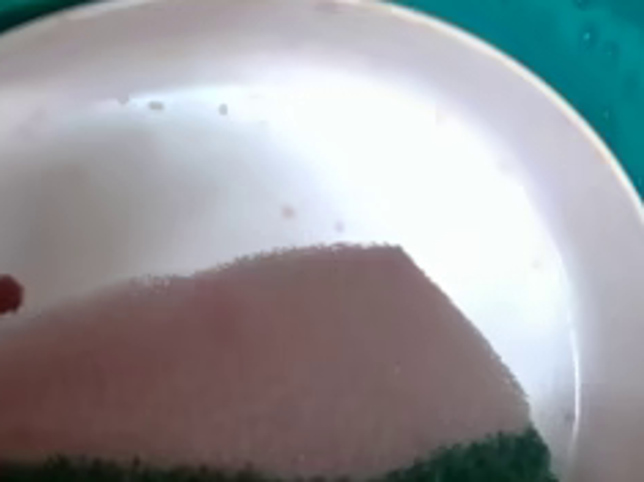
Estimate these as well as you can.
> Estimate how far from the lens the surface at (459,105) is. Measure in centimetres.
16.6
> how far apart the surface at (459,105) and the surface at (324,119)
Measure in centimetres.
2.5
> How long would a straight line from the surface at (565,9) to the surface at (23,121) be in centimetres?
10.0
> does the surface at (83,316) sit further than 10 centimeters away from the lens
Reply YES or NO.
NO
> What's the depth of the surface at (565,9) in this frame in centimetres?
17.4
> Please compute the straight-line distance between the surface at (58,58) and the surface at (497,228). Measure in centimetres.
8.8
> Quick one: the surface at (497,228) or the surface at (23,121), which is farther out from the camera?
surface at (497,228)
